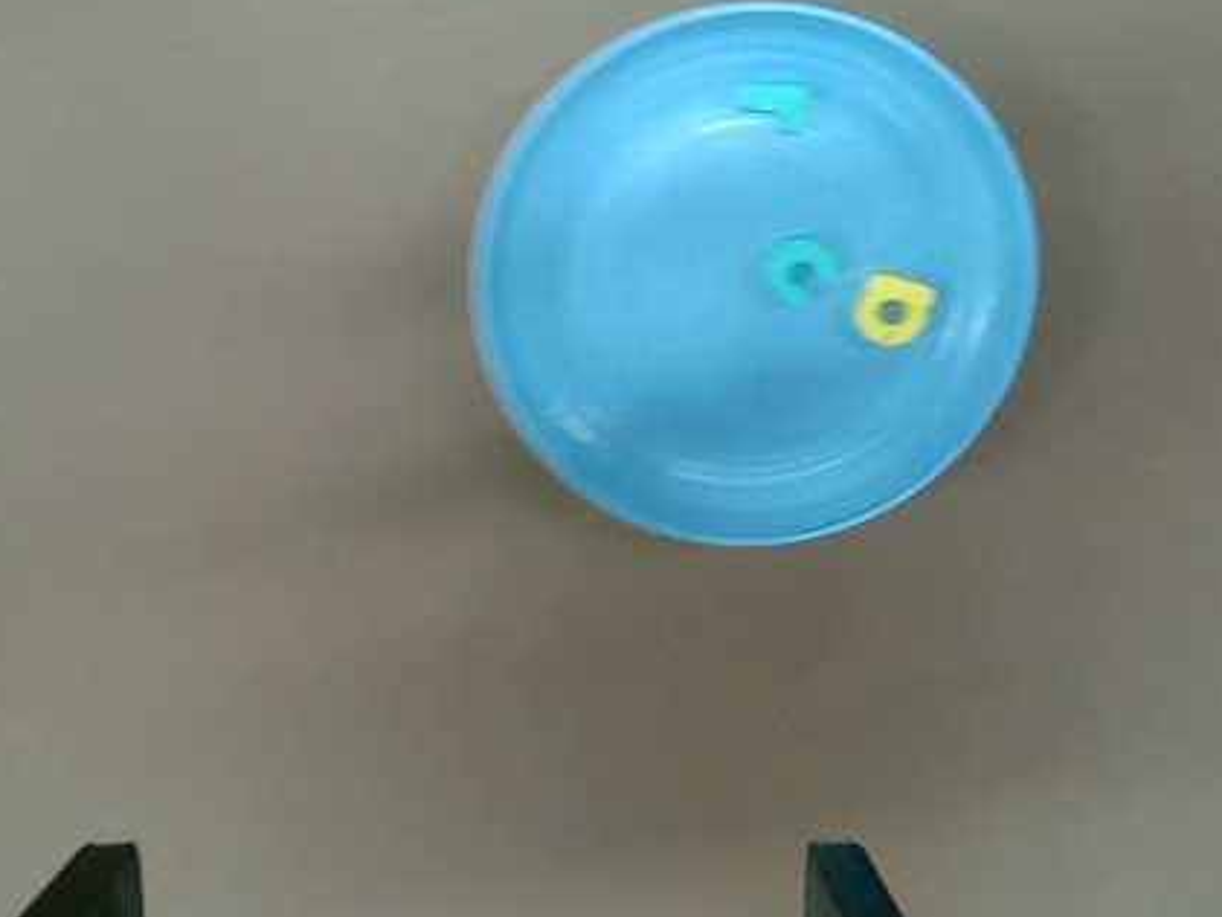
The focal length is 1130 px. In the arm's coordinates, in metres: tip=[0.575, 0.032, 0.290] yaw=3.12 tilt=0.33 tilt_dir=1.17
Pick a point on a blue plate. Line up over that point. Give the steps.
Blue plate: pixel (756, 268)
Spot straight below the gripper: (613, 318)
Gap right in the image ~ 0.052 m
Gap up in the image ~ 0.019 m
Image right, in the arm's axes = (cos(yaw), sin(yaw)) = (cos(3.12), sin(3.12)) = (-1.000, 0.022)
Image up, in the arm's axes = (-sin(yaw), cos(yaw)) = (-0.022, -1.000)
Move = gap right * image right + gap up * image up = 0.052 * (-1.000, 0.022) + 0.019 * (-0.022, -1.000) = (-0.052, -0.018) m
New position = tip + move = (0.575, 0.032) + (-0.052, -0.018) = (0.523, 0.014) m
Distance to move = sqrt((-0.052)**2 + (-0.018)**2) = 0.055 m
Lined up before the move (within 0.02 m)? 0.055 >= 0.02, so no
